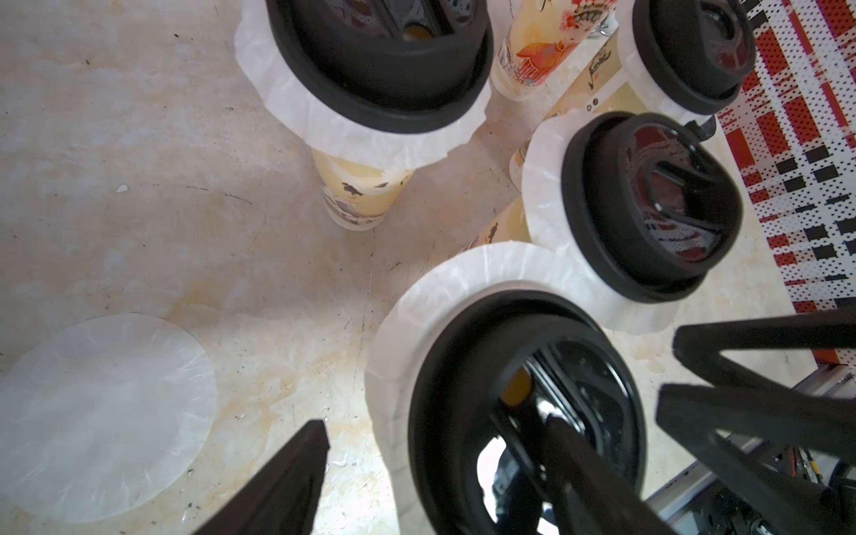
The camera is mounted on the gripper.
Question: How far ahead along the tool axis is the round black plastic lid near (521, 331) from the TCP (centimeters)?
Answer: 1.4 cm

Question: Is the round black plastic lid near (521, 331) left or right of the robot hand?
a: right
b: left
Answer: a

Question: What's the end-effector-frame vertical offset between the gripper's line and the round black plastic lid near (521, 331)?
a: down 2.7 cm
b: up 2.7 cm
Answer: b

